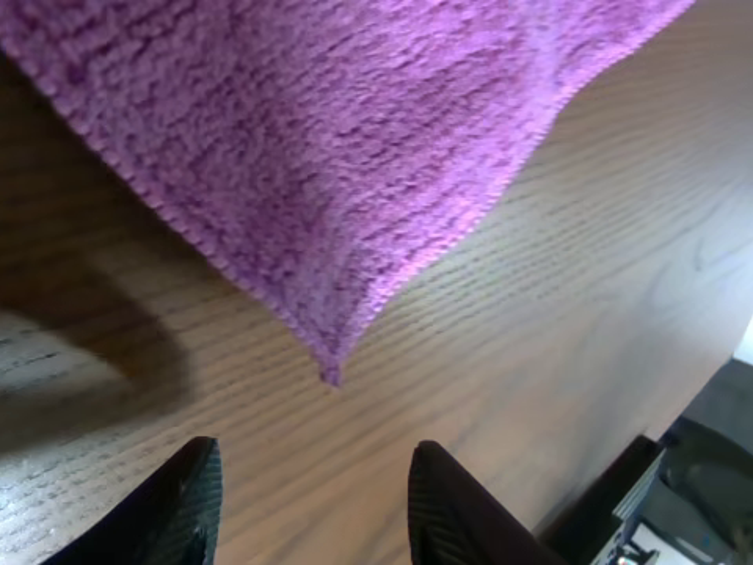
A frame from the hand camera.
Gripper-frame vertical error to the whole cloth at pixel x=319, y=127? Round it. 2 inches up
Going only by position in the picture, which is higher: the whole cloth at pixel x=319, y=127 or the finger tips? the whole cloth at pixel x=319, y=127
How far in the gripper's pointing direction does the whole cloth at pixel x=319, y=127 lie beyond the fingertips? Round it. 1 inch
